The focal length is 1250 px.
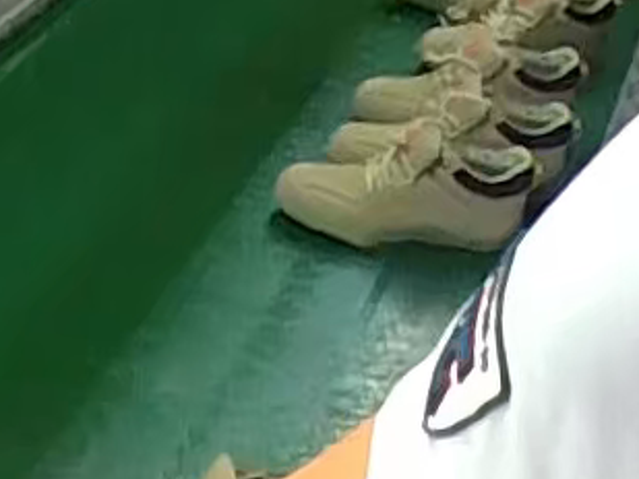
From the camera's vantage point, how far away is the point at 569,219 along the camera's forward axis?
301 millimetres

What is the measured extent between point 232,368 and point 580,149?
48.3 cm

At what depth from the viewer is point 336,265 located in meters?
1.33

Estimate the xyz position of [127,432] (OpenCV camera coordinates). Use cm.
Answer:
(-16.7, 16.8, 111.1)

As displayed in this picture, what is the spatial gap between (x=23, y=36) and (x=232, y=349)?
0.61 m

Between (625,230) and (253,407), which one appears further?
(253,407)

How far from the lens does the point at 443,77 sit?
1423 mm

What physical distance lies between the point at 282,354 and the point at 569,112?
1.557 feet

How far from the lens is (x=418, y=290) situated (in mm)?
1295

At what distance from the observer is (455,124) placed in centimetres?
133.9

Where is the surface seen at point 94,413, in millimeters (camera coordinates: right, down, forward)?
(-195, 151, 1108)

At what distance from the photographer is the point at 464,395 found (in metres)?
0.31

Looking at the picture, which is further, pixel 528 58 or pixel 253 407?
pixel 528 58

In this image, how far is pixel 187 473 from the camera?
110.6cm

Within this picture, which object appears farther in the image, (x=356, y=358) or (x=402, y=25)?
(x=402, y=25)

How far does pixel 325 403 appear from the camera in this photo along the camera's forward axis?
1174 mm

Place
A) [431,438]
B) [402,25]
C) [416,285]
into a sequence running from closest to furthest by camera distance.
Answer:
[431,438], [416,285], [402,25]

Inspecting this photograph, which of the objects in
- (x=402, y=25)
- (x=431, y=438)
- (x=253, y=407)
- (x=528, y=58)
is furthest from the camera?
(x=402, y=25)

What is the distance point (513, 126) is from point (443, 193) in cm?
13.8

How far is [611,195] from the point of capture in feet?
0.95

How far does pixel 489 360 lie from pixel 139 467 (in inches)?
32.71

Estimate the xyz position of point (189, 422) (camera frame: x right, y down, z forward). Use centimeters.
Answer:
(-11.6, 16.4, 113.9)

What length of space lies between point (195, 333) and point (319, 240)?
0.20 metres
